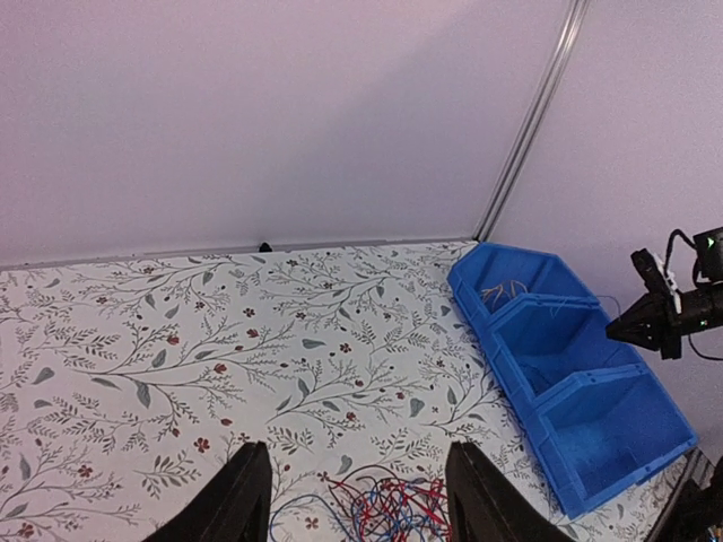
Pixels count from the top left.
The surface at x=280, y=142 has a depth from the camera of 57.6 centimetres.
From the look of it, the surface at x=638, y=364 is 47.9 centimetres from the camera.
Compared with the surface at x=618, y=128, the surface at x=505, y=117 is farther from the lens by 13.4 centimetres.
The photo places the surface at x=278, y=388 at a depth of 43.2 centimetres.
The surface at x=476, y=93 is at a depth of 68.7 centimetres.
In this image, the depth of the surface at x=278, y=176 is roughly 61.2 centimetres.
